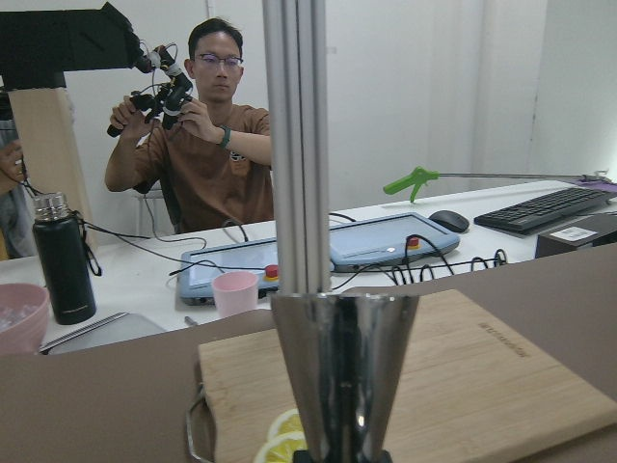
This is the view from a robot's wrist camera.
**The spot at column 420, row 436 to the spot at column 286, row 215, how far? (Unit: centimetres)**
27.8cm

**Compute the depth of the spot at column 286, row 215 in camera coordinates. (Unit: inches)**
20.9in

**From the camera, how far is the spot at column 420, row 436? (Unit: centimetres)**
35.7cm

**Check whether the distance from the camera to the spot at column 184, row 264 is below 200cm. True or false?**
True

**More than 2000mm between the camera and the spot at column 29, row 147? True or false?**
False

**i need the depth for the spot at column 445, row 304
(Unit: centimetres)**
55.5cm

